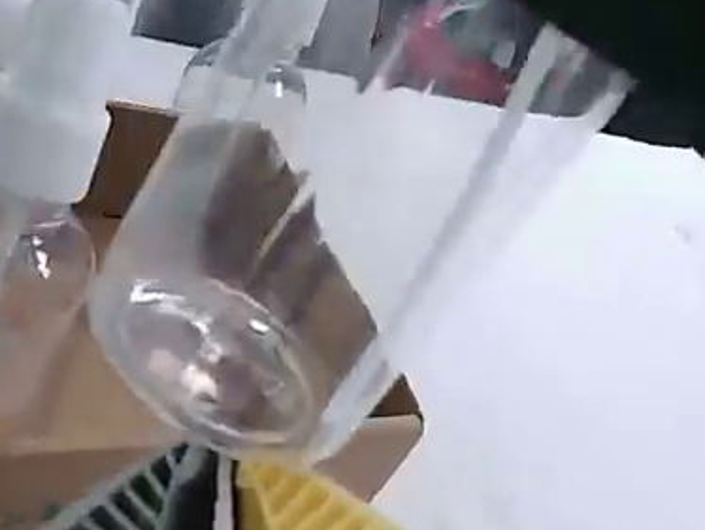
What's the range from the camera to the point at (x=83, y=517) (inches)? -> 3.9 inches
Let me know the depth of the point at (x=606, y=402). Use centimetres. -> 40.3 centimetres
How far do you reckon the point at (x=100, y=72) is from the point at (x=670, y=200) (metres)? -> 0.580 metres
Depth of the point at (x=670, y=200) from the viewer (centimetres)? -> 66.1 centimetres
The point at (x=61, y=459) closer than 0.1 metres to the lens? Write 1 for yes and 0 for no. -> 0
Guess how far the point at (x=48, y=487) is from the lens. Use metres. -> 0.194 metres
